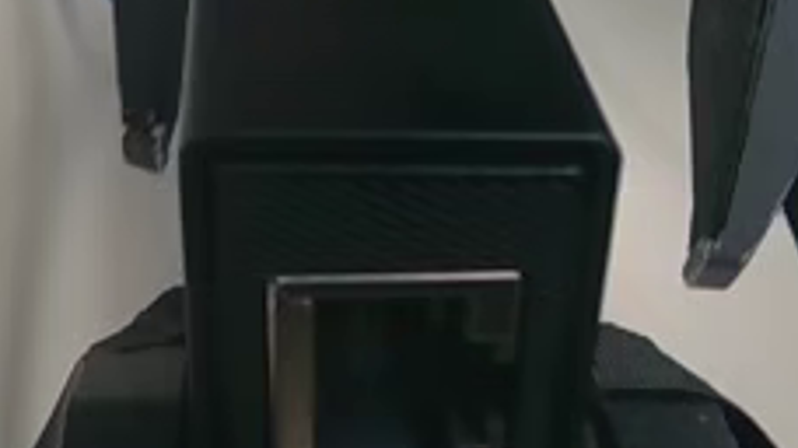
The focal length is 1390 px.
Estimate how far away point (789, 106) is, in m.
0.112
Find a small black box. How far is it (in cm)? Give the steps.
Position in the image: (400, 152)
Endpoints: (194, 362), (586, 362)
Apparent span = 586 - 194 = 392 px
Real span ≈ 2.0 cm
Distance = focal length * real span / apparent span = 1390 * 2.0 / 392 = 7.1 cm
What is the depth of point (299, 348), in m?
0.070
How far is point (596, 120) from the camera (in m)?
0.069
